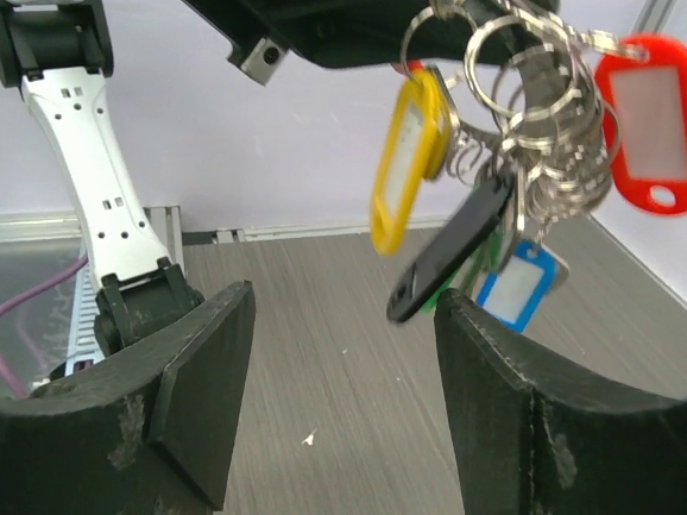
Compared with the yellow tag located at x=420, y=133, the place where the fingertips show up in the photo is lower.
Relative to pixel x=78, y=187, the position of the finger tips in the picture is lower.
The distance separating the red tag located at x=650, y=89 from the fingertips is 9 cm.
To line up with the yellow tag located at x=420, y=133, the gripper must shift right.
